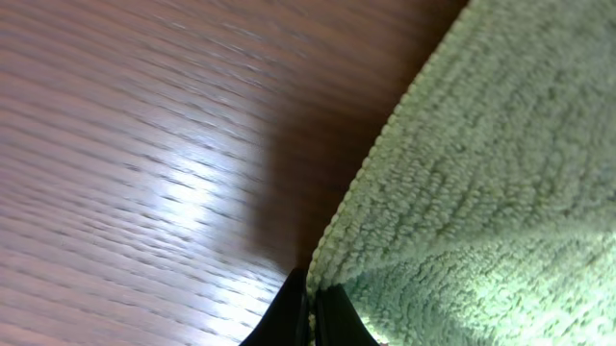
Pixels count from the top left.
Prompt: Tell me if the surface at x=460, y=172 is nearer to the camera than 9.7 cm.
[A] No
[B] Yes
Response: [B] Yes

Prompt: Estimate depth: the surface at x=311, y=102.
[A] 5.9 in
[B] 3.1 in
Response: [B] 3.1 in

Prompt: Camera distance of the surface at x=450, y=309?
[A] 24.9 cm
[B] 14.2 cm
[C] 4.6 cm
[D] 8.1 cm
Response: [D] 8.1 cm

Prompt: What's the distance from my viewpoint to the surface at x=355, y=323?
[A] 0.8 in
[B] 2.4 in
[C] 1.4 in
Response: [B] 2.4 in

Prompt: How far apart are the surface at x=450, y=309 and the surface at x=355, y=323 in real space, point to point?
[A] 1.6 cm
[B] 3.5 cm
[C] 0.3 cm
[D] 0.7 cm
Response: [B] 3.5 cm

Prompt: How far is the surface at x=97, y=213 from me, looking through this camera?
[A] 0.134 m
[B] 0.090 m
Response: [B] 0.090 m

